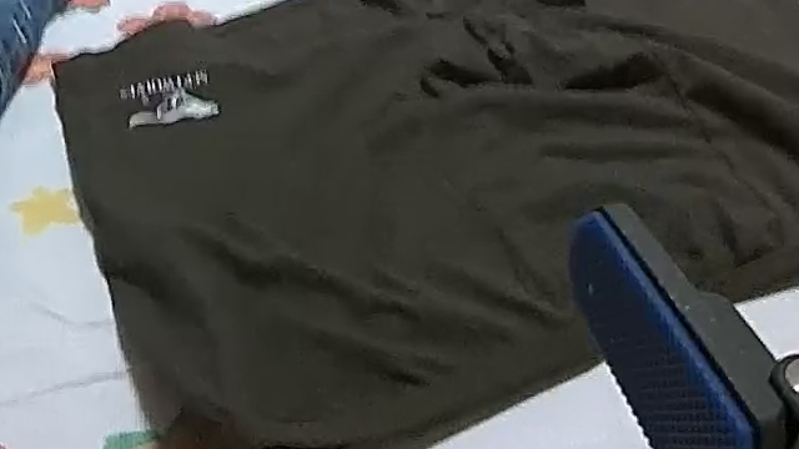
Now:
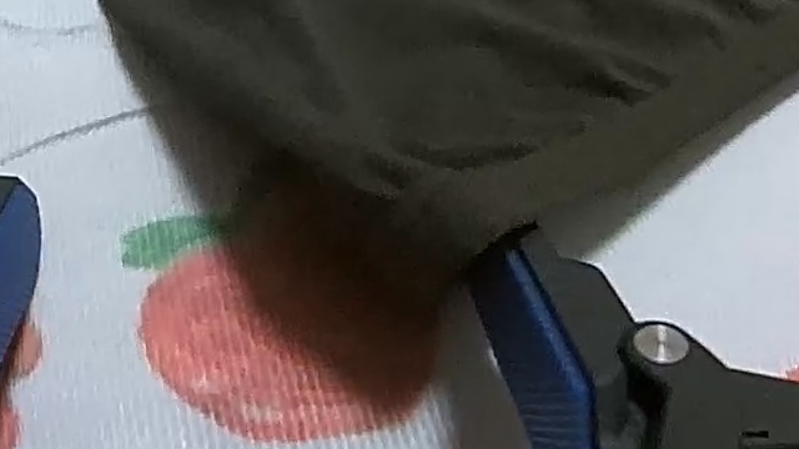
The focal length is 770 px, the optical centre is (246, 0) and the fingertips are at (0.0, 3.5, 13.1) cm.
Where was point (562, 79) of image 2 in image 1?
[375, 370]
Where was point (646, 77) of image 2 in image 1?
[434, 370]
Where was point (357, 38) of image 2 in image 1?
[248, 342]
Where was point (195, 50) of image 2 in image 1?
[155, 343]
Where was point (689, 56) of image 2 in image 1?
[480, 354]
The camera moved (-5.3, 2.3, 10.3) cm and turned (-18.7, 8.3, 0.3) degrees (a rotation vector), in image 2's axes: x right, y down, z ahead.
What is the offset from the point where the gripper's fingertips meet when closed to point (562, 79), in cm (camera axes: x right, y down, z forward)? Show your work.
Same point in image 1: (375, 370)
Lens distortion: noticeable, but triangulation still works here
With the camera's turn undone = (375, 370) rotated by (18.7, -8.3, -0.3) degrees = (256, 91)
Shift in x = 256 - 562 = -306 px
Pixels from centre = 256 - 246 = 10 px
Depth = (focal length * move right - pixels from centre * move ahead) / shift = (770 * (-5.3) - 10 * 10.3) / (-306) = (-4081 - 103) / (-306) = -4184 / (-306) = 13.7 cm
Right of the camera ~ 6.0 cm
Down from the camera ~ 1.5 cm
From the fingertips = (right, down, depth) - fingertips = (6.0, 1.5, 13.7) - (0.0, 3.5, 13.1) = (6.0, -2.0, 0.6) cm
Between the fingers? no
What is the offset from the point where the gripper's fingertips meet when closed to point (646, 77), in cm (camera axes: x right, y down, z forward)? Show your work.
Same point in image 1: (434, 370)
Lens distortion: noticeable, but triangulation still works here
With the camera's turn undone = (434, 370) rotated by (18.7, -8.3, -0.3) degrees = (308, 88)
Shift in x = 308 - 646 = -338 px
Pixels from centre = 308 - 246 = 62 px
Depth = (focal length * move right - pixels from centre * move ahead) / shift = (770 * (-5.3) - 62 * 10.3) / (-338) = (-4081 - 638.6) / (-338) = -4719.6 / (-338) = 14.0 cm
Right of the camera ~ 8.1 cm
Down from the camera ~ 1.6 cm
From the fingertips = (right, down, depth) - fingertips = (8.1, 1.6, 14.0) - (0.0, 3.5, 13.1) = (8.1, -1.9, 0.9) cm
Between the fingers? no
